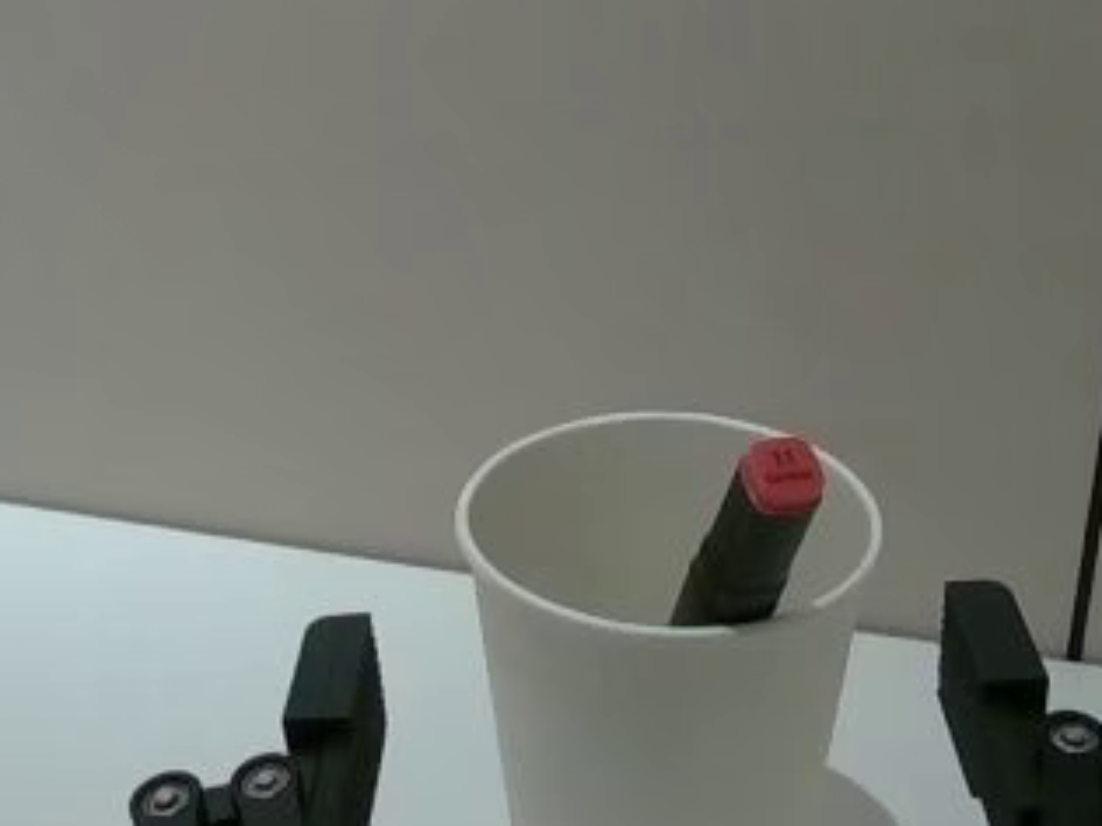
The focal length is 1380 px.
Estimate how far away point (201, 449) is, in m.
0.48
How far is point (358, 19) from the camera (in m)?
0.41
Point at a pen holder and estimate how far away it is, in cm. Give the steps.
Position in the image: (655, 740)
Edge pixels: (490, 686), (848, 647)
Apparent span = √((848 − 490)² + (686 − 647)²) = 360 px
True span ≈ 7.2 cm
Depth = focal length × true span ÷ apparent span = 1380 × 7.2 ÷ 360 = 27.6 cm
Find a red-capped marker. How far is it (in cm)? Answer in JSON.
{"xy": [750, 530], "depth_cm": 23.4}
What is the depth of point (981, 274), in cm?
38.9
